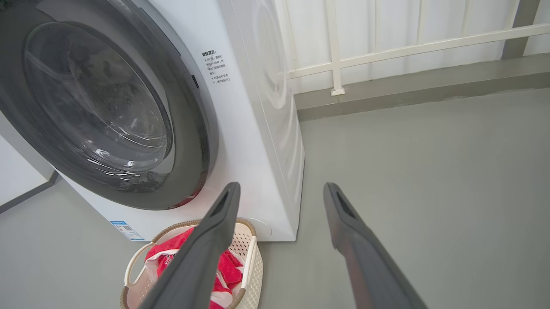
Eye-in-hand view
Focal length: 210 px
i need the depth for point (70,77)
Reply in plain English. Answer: 0.432 m, roughly.
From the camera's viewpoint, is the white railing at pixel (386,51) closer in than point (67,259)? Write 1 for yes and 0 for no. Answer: 0
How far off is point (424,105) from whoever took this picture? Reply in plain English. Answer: Point (424,105) sits about 1.132 m away.
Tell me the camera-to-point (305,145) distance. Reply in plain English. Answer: Roughly 1.086 m from the viewpoint.
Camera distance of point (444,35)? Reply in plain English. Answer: I'd estimate 1.078 m.
